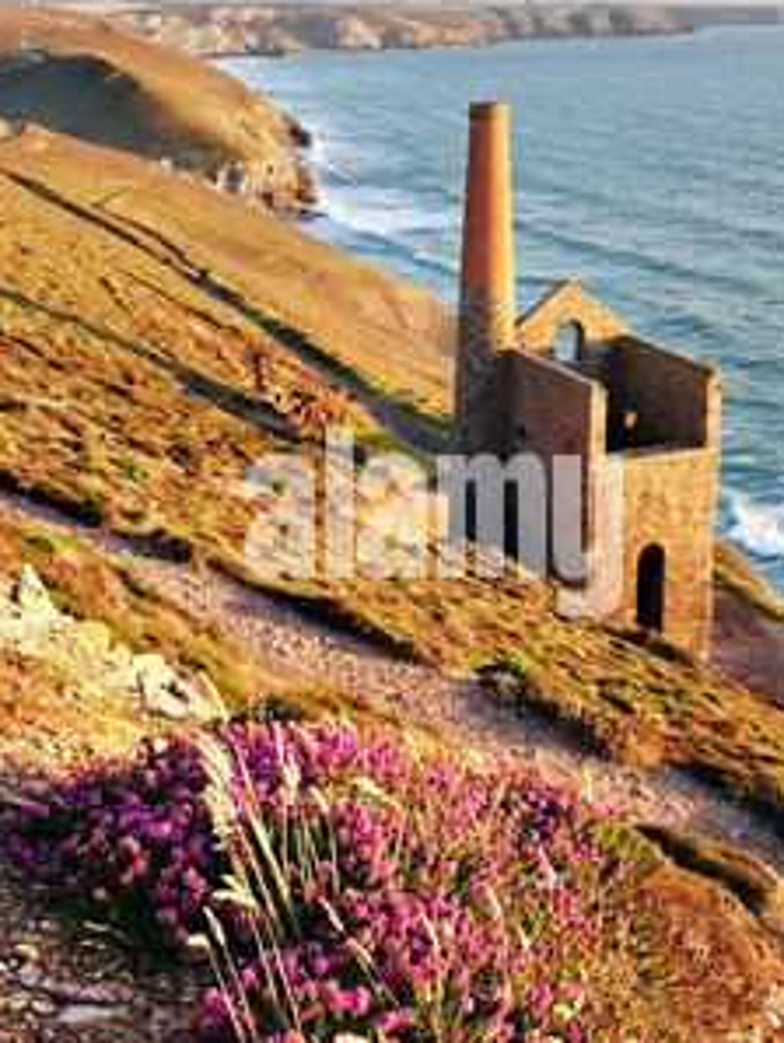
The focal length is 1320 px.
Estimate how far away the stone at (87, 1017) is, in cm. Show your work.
Edge pixels: (58, 1017), (115, 1017)
Real span ≈ 27.6 cm
Span in the image = 115 - 58 = 57 px
Depth = focal length × real span / span in the image = 1320 × 27.6 / 57 = 639.2 cm
